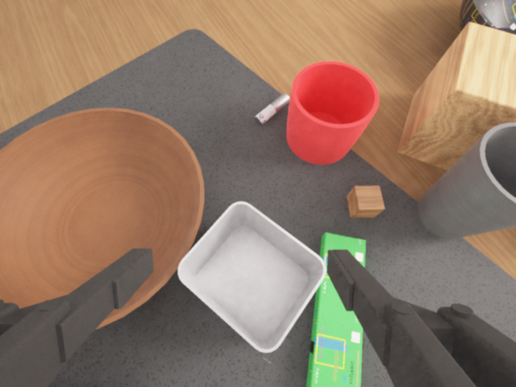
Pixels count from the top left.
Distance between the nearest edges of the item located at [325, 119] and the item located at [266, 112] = 16 millimeters
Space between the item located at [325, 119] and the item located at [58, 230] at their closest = 88 millimeters
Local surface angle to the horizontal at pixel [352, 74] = 88°
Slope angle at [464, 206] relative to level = 83°
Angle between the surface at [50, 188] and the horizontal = 41°
